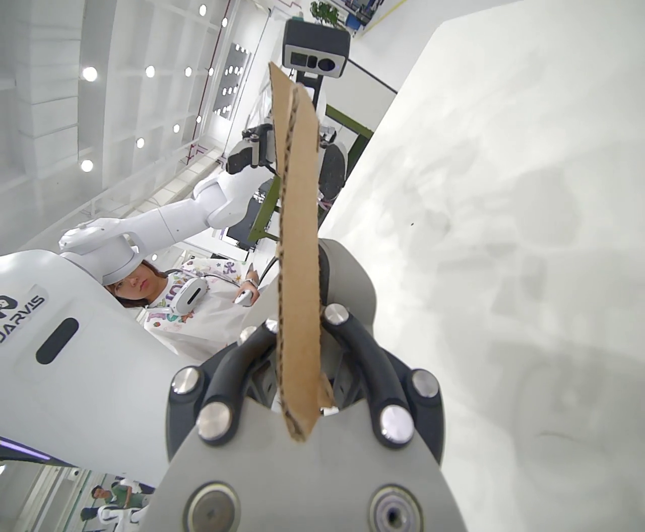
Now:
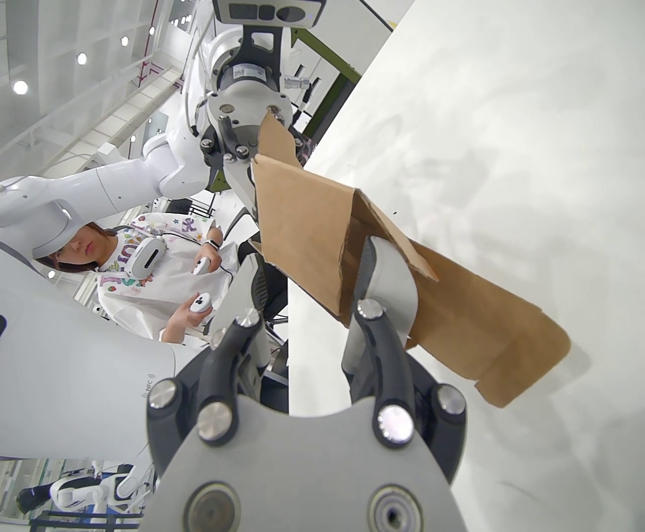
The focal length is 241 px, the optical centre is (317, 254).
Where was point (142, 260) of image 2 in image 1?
[186, 297]
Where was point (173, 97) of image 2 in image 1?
[215, 172]
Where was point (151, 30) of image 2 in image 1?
[198, 119]
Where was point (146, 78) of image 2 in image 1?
[193, 157]
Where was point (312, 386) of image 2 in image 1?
hidden
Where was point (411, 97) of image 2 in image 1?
[415, 129]
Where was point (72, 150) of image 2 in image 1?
[127, 217]
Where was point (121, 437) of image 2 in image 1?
[158, 450]
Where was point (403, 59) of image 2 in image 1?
[407, 105]
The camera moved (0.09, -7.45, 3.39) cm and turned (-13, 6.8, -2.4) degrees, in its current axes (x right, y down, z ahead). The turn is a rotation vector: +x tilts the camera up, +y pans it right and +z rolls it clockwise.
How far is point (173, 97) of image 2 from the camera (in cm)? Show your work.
Match in image 1: (215, 172)
Lens distortion: too large to triangulate
Depth by eye ≈ 537.6 cm
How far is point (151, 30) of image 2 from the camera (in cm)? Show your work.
Match in image 1: (198, 119)
Lens distortion: too large to triangulate
Depth by eye ≈ 483.8 cm
